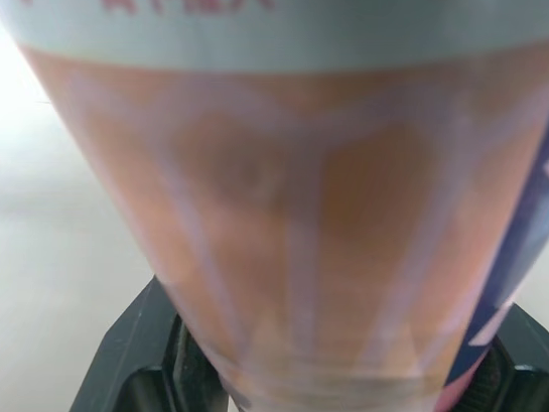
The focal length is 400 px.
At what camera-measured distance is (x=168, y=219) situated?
0.052 m

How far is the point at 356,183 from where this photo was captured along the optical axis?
0.043 metres

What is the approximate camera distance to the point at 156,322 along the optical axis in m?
0.064

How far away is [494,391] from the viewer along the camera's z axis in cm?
6.0

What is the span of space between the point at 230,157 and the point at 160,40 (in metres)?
0.014

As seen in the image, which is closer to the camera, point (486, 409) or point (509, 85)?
point (509, 85)

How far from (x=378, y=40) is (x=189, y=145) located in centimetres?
2.2

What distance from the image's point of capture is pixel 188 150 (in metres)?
0.044

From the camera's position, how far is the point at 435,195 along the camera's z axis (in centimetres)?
4.5

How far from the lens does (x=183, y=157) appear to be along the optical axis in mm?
45

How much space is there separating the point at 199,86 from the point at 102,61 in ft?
0.037

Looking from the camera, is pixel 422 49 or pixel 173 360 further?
pixel 173 360

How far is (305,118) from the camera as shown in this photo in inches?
1.59

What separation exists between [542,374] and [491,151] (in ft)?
0.129

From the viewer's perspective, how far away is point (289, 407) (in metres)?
0.061

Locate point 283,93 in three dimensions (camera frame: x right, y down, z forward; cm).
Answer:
(0.1, -1.1, 4.0)

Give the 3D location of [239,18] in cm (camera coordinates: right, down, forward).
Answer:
(-0.3, -1.8, 3.7)

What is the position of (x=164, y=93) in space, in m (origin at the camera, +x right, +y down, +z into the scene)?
(-0.012, -0.012, 0.042)

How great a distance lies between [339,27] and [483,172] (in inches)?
0.91
